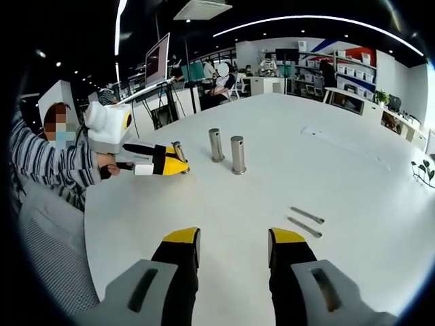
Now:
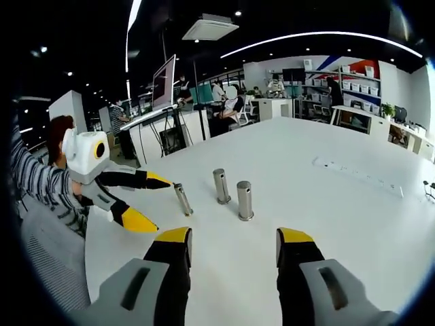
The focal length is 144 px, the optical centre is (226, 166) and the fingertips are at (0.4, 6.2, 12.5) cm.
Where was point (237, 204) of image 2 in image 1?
[231, 161]
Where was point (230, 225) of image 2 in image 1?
[224, 180]
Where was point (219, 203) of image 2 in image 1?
[214, 161]
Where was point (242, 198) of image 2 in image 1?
[235, 151]
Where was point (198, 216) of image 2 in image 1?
[195, 174]
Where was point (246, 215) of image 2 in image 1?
[239, 169]
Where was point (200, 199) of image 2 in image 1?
[197, 159]
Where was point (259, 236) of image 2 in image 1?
[252, 190]
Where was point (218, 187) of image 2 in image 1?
[213, 145]
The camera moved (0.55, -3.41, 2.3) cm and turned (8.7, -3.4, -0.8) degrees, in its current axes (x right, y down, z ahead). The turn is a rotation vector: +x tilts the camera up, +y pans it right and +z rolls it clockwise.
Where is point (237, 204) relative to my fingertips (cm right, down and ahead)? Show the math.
Same point in image 1: (231, 161)
Lens distortion: small
With the camera's turn undone = (231, 161) rotated by (-8.7, 3.4, 0.8) degrees = (240, 183)
Shift in y = 183 − 204 = -21 px
Pixels from centre = 183 − 166 = 17 px
Depth = (focal length × move down − pixels from centre × move ahead) / shift = (144 × (-3.41) − 17 × 2.3) / (-21) = (-491.04 − 39.1) / (-21) = -530.14 / (-21) = 25.2 cm
Right of the camera ≈ 2.0 cm
Down from the camera ≈ 6.9 cm
From the fingertips = (right, down, depth) − fingertips = (2.0, 6.9, 25.2) − (0.4, 6.2, 12.5) = (1.6, 0.7, 12.7) cm
Would the fingertips close on that exact spot? no
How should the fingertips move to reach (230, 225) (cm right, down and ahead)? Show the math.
Same point in image 1: (224, 180)
Lens distortion: too large to triangulate
Estimated depth ≈ 21.1 cm
Right of the camera ≈ 0.7 cm
Down from the camera ≈ 9.2 cm
From the fingertips = (right, down, depth) − fingertips = (0.7, 9.2, 21.1) − (0.4, 6.2, 12.5) = (0.3, 3.0, 8.6) cm
Would the fingertips close on that exact spot? no
